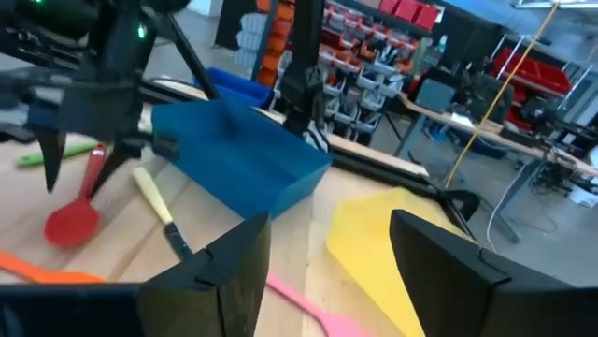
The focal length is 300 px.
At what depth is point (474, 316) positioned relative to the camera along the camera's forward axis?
6.2cm

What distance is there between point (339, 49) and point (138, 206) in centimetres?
207.0

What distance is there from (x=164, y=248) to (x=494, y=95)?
121.09 inches

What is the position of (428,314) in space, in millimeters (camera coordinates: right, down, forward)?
(34, 39, 80)

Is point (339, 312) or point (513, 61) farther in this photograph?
point (513, 61)

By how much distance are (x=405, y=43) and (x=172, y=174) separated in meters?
2.02

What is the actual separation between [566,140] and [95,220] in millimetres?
4834

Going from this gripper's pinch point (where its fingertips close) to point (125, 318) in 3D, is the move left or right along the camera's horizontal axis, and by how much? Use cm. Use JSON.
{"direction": "left", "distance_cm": 3.1}

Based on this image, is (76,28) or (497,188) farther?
(497,188)

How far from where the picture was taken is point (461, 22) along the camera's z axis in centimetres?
403.8

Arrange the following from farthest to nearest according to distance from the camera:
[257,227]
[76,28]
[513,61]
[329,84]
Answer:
1. [513,61]
2. [329,84]
3. [76,28]
4. [257,227]

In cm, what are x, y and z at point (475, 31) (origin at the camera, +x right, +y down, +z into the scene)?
(236.2, -186.9, 403.7)

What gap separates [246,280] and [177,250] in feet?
0.97

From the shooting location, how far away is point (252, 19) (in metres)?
2.52

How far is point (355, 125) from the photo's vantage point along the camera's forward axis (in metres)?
2.29

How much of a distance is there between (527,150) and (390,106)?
1139mm

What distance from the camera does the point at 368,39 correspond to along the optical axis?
2.07 meters

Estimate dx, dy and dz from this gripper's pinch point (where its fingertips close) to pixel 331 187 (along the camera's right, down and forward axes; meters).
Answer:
(0.048, 0.017, 0.473)

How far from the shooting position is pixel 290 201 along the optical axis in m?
0.45

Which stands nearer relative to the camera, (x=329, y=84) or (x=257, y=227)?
(x=257, y=227)

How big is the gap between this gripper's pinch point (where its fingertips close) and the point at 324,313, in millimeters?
263

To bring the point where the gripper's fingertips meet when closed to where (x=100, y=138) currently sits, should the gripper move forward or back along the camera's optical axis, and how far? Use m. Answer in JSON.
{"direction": "forward", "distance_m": 0.171}

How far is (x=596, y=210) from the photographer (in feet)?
13.35

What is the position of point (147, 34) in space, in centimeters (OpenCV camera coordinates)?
(-15.8, -13.9, 30.7)

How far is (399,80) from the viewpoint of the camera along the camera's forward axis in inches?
83.12

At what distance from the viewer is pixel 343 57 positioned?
216.0 cm

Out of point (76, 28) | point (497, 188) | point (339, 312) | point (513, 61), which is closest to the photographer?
point (76, 28)
